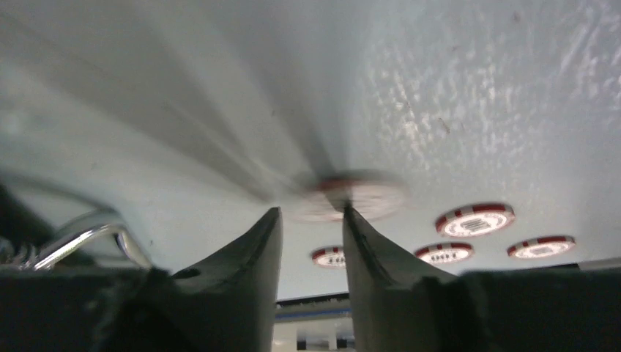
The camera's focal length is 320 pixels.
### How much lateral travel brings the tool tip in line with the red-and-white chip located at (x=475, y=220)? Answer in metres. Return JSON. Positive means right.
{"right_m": 0.086}

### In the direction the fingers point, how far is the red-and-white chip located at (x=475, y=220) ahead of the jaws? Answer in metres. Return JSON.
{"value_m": 0.005}

